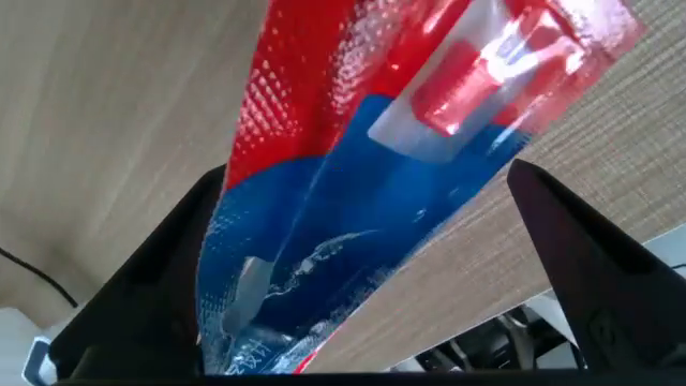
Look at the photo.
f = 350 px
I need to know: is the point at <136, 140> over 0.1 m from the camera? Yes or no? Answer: yes
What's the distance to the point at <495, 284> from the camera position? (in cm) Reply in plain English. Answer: The z-distance from the camera to the point at <495, 284> is 21.8 cm.
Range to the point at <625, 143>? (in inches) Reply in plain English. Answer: The point at <625, 143> sits 6.8 in from the camera.
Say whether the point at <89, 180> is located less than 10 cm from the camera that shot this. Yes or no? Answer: no
